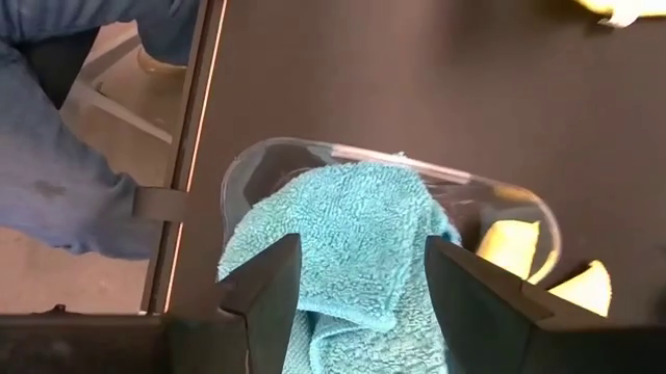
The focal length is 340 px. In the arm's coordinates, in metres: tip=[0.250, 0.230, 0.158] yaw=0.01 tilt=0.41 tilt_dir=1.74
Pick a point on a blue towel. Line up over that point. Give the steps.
Blue towel: at (361, 211)
Going straight down, the gripper lands at: (364, 234)
Offset right in the image ≈ -0.001 m
Offset up in the image ≈ 0.010 m
Image right, in the arm's axes = (cos(yaw), sin(yaw)) = (cos(0.01), sin(0.01)) = (1.000, 0.010)
Image up, in the arm's axes = (-sin(yaw), cos(yaw)) = (-0.010, 1.000)
Move = offset right · image right + offset up · image up = -0.001 · (1.000, 0.010) + 0.010 · (-0.010, 1.000) = (-0.001, 0.010) m
Goal = tip + move = (0.250, 0.230) + (-0.001, 0.010) = (0.249, 0.240) m
Length of the move = √((-0.001)² + 0.010²) = 0.010 m
Lined up already (within 0.02 m)? 0.010 < 0.02, so yes
